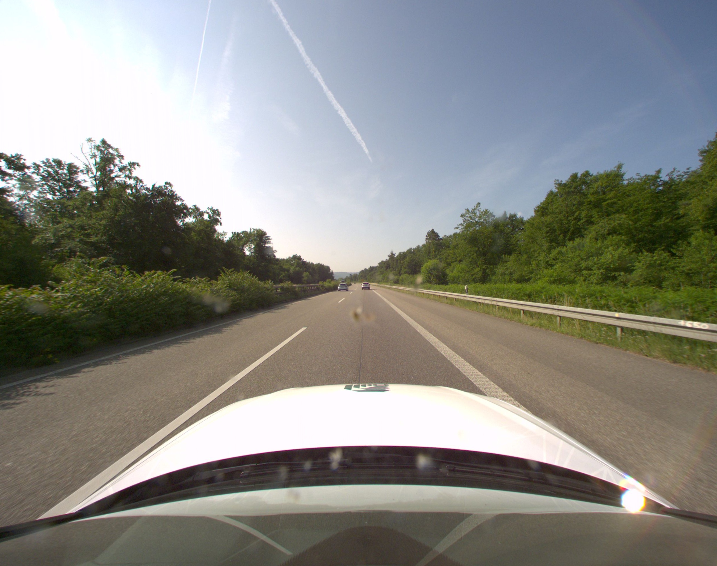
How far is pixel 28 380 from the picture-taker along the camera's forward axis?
4.59 m

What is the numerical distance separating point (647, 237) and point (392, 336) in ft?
120

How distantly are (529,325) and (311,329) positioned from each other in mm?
7422

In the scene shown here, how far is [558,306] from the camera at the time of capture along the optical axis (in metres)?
8.36

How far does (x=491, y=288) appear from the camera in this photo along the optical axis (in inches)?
644

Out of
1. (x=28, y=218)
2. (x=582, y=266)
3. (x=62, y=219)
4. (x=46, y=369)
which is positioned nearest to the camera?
(x=46, y=369)

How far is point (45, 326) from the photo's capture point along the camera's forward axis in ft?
18.8

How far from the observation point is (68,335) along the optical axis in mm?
6003

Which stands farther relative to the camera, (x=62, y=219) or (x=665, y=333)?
(x=62, y=219)

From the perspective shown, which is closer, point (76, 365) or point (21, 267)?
point (76, 365)

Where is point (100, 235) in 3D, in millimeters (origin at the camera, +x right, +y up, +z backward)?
(-35613, 6447, -38148)

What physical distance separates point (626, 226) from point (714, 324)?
1347 inches

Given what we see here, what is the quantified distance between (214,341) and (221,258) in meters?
66.0

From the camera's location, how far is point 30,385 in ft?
14.4

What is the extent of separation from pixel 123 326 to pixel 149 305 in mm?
1029

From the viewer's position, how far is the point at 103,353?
21.2 feet

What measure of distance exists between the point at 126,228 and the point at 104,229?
253 cm

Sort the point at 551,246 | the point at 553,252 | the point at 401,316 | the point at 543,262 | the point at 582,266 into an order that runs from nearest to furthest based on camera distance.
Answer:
the point at 401,316 < the point at 582,266 < the point at 553,252 < the point at 543,262 < the point at 551,246

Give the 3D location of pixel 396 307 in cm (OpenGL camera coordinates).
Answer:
(236, -149, -1680)

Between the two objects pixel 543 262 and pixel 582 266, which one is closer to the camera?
pixel 582 266

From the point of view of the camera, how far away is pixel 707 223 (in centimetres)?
2166

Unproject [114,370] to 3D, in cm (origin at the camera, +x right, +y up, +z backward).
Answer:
(-447, -159, -507)

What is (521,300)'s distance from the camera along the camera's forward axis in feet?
40.7
